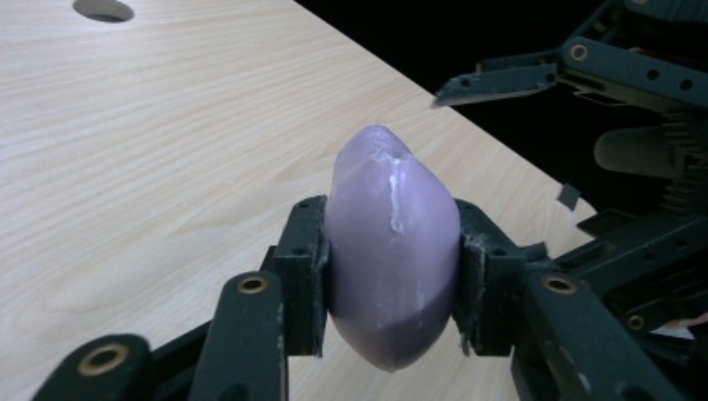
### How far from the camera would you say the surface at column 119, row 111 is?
Somewhere near 27.8 centimetres.

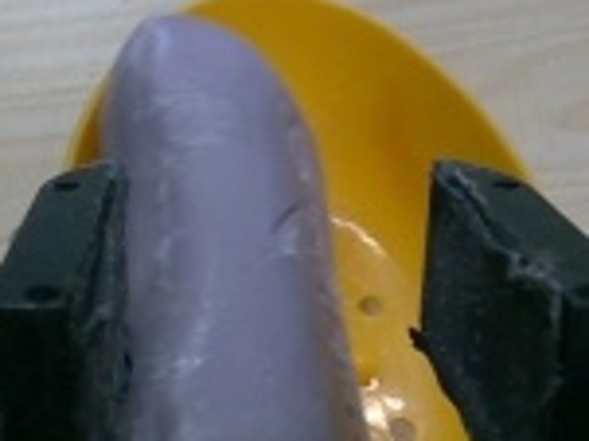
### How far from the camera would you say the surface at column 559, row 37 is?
Somewhere near 24.8 centimetres.

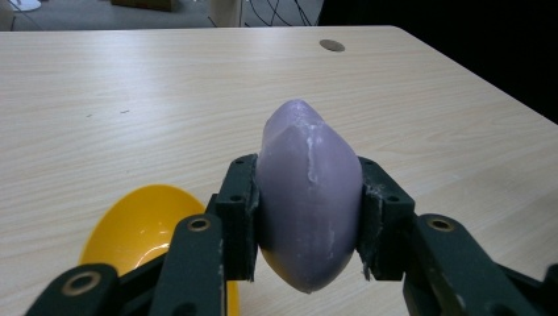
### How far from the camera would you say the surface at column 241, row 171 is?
Somewhere near 9.2 centimetres.

